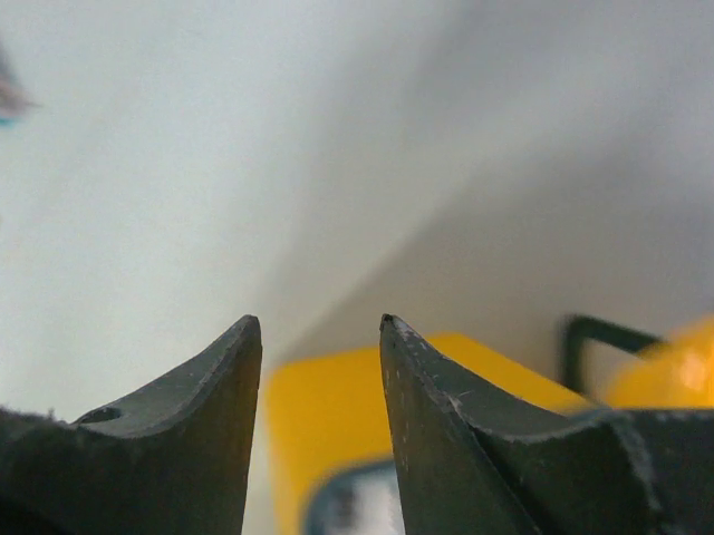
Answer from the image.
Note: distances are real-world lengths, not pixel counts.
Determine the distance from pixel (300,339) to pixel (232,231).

Roughly 8.0 cm in a straight line.

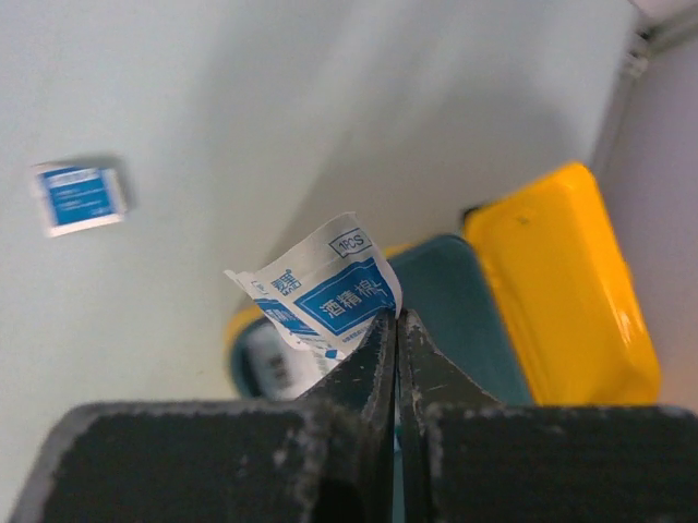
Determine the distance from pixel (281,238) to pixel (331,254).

Roughly 24.7 cm in a straight line.

